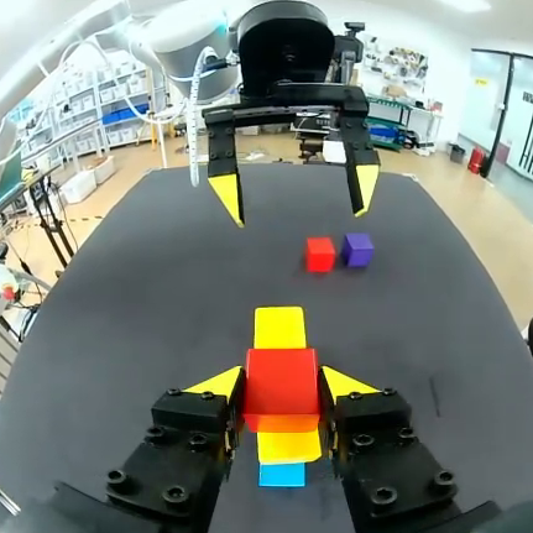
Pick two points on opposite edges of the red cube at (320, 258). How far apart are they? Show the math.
True span ≈ 4.2 cm
Edge pixels: (320, 238), (320, 272)
Apparent span = 272 - 238 = 34 px
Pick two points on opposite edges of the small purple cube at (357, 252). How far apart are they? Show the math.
True span ≈ 4.1 cm
Edge pixels: (357, 234), (357, 266)
Apparent span = 266 - 234 = 32 px
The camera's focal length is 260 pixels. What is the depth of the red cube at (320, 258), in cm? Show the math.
Distance from the camera = focal length * true span / apparent span = 260 * 4.2 / 34 = 32.1 cm
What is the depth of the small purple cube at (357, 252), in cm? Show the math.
Distance from the camera = focal length * true span / apparent span = 260 * 4.1 / 32 = 33.3 cm
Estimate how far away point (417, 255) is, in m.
0.352
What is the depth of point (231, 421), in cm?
7.4
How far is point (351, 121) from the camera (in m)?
0.181
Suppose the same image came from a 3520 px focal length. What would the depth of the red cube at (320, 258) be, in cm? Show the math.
Distance from the camera = focal length * true span / apparent span = 3520 * 4.2 / 34 = 434.8 cm
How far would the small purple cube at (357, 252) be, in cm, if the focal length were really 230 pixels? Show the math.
Distance from the camera = focal length * true span / apparent span = 230 * 4.1 / 32 = 29.5 cm
